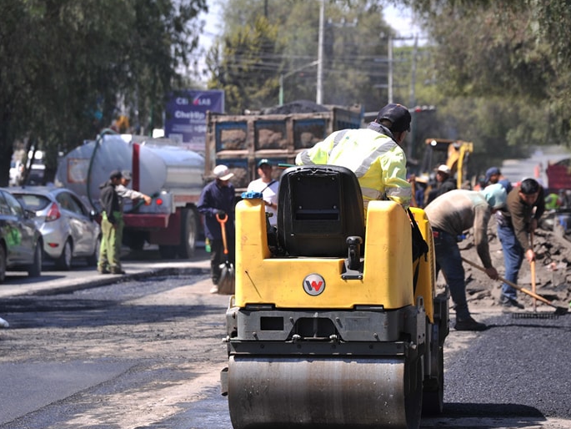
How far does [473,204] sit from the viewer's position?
12.8 meters

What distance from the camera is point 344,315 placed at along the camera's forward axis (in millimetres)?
6595

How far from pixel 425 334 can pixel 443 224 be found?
18.1 feet

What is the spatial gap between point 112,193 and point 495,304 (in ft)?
25.8

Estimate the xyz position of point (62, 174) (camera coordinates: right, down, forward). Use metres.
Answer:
(-5.19, -0.92, 28.48)

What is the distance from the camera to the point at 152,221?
26936 millimetres

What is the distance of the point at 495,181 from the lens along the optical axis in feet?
78.5

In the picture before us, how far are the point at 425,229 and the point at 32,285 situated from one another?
1303 centimetres

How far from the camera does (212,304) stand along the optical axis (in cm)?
1642

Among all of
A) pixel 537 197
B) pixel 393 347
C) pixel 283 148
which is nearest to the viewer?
pixel 393 347

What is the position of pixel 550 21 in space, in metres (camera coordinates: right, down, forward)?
(2.82, -2.06, 13.11)

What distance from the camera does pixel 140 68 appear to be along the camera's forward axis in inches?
1491

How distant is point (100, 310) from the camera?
1549 centimetres

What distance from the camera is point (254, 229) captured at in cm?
671

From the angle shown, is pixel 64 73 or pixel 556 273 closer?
pixel 556 273

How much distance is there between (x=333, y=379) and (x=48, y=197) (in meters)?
17.5

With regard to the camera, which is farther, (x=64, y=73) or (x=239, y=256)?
(x=64, y=73)

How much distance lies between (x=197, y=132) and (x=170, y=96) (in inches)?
101

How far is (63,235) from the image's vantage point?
23333 millimetres

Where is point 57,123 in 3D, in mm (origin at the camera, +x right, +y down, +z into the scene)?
(-5809, -2330, 31157)

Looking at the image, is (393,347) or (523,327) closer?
(393,347)

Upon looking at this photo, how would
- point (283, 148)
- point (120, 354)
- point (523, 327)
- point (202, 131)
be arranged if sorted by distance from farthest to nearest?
point (202, 131) → point (283, 148) → point (523, 327) → point (120, 354)

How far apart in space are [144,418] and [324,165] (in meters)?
2.09
